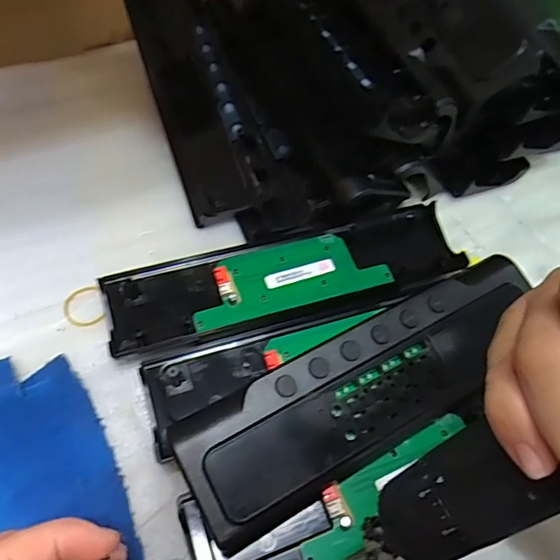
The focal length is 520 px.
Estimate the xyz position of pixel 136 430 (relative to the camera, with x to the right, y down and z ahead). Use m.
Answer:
(-0.086, 0.089, 0.309)

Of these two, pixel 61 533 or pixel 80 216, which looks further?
pixel 80 216

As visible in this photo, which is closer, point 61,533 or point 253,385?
point 61,533

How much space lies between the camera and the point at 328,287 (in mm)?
358

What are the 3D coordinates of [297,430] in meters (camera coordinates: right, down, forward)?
(0.010, 0.082, 0.281)

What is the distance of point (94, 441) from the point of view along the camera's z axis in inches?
11.89

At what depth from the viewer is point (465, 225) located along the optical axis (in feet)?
1.32

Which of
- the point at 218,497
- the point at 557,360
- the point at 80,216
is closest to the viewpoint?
the point at 557,360

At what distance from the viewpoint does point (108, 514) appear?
28.3 centimetres

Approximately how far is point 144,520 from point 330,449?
0.361 feet

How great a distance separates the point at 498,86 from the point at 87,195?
1.021 feet

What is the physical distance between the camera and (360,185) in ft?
1.23

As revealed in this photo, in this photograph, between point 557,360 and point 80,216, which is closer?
point 557,360

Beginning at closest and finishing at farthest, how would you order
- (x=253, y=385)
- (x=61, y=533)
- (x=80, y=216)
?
1. (x=61, y=533)
2. (x=253, y=385)
3. (x=80, y=216)

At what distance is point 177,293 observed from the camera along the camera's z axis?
361 mm

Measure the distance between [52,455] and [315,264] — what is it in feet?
0.66

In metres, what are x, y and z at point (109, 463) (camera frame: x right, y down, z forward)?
(-0.098, 0.105, 0.297)

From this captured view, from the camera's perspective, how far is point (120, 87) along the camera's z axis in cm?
48.8

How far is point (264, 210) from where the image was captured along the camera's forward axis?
0.39m

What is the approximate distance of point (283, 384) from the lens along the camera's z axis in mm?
288

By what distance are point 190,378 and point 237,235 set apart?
0.380 ft

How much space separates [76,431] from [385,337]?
19.0 centimetres

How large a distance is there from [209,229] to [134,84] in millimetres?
198
